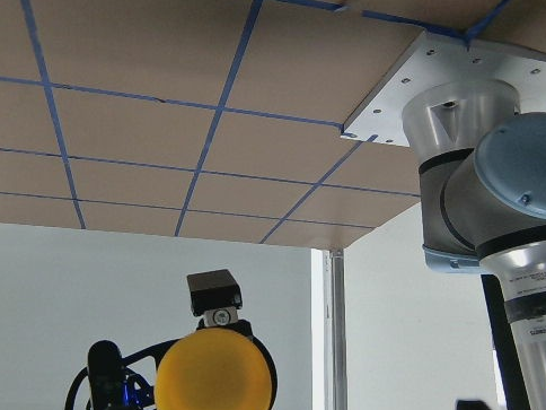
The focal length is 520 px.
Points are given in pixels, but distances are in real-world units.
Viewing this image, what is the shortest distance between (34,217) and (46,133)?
488 millimetres

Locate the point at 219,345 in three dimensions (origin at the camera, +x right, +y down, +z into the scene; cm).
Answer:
(-1.9, 5.0, 18.5)

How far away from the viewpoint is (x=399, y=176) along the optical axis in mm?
1006

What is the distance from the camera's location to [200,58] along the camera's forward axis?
651mm

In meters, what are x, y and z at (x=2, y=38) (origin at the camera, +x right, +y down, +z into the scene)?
(-0.318, -0.195, 0.613)

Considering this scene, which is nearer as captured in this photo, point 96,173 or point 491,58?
point 491,58

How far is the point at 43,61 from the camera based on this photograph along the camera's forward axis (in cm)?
65.5

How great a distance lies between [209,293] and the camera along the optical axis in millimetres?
295

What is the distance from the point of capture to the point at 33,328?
223.9 cm

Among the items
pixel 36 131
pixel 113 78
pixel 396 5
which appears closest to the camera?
pixel 396 5

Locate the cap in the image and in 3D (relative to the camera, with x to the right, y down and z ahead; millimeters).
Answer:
(212, 389), at (-21, 64, 180)

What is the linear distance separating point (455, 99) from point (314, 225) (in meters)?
0.655

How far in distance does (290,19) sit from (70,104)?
35.9 centimetres

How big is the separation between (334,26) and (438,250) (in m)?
0.288

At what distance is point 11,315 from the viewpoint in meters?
2.236

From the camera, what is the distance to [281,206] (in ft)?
3.821

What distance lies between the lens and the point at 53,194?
1110 millimetres

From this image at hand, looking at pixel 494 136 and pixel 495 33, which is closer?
pixel 494 136
